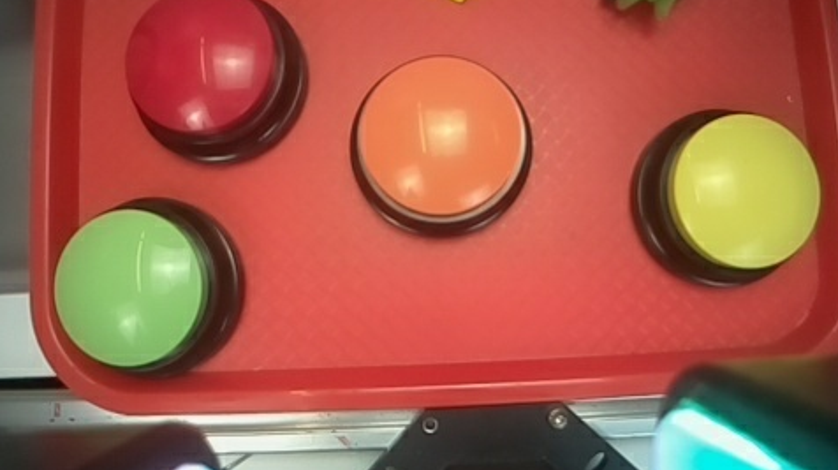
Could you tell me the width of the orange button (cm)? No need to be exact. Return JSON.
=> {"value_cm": 8}
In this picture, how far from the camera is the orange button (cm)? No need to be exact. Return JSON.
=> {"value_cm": 26}
